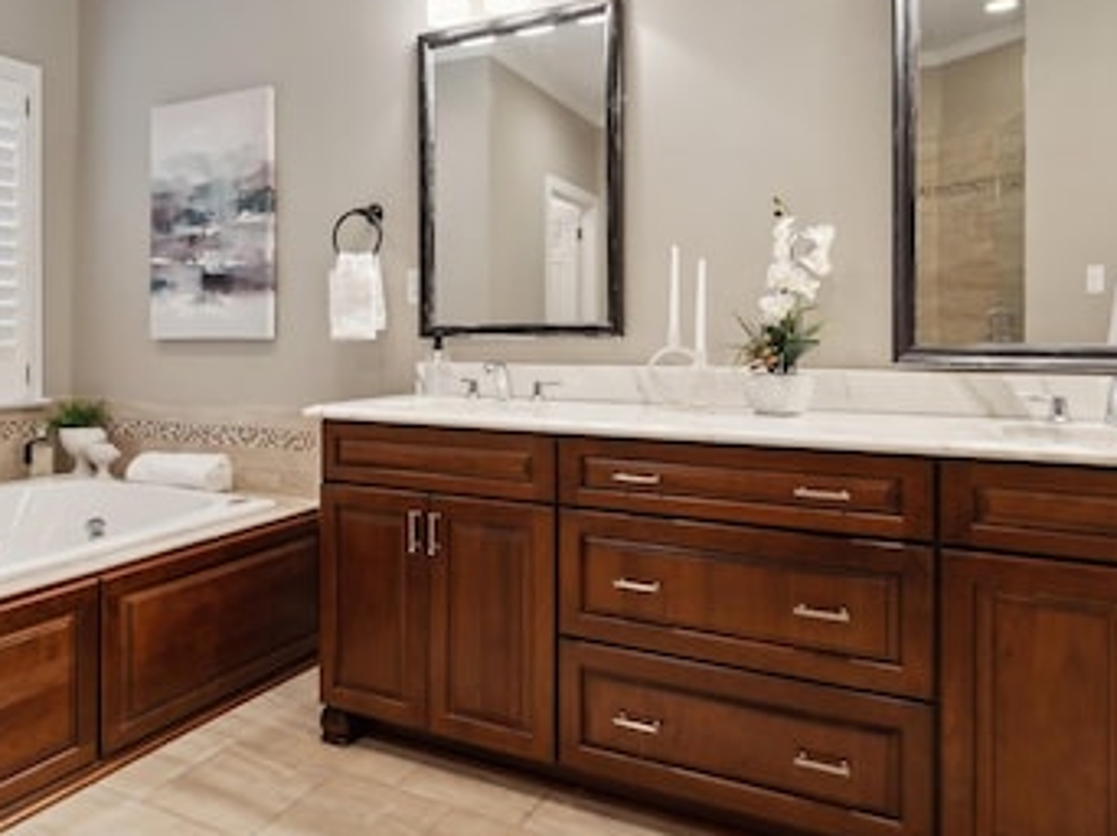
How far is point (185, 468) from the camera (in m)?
3.326
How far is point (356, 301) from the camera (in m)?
2.984
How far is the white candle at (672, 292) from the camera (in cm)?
257.6
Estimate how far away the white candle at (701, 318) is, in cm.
253.7
